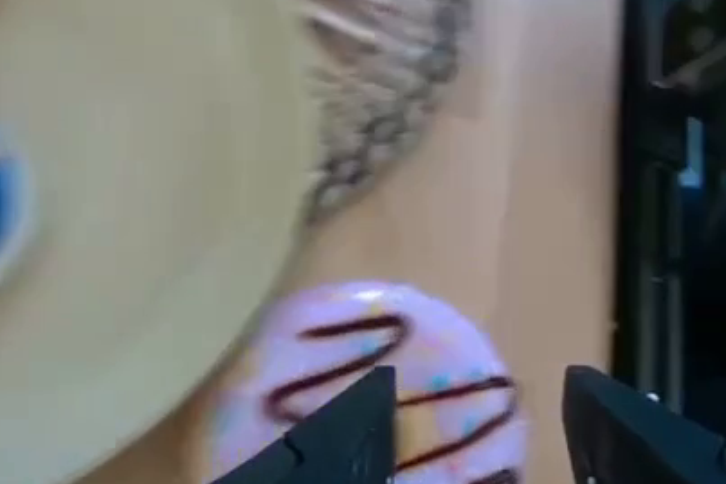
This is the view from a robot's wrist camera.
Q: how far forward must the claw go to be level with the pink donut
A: 3.3 cm
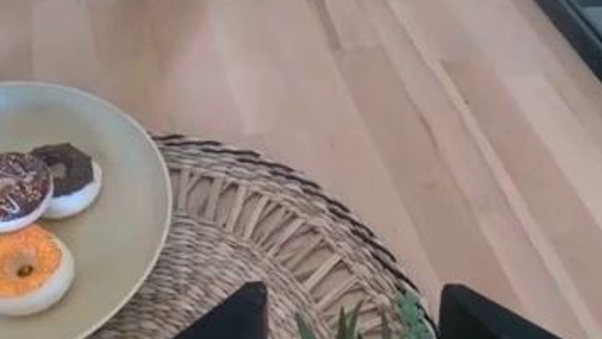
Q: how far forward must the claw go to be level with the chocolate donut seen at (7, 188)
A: 19.3 cm
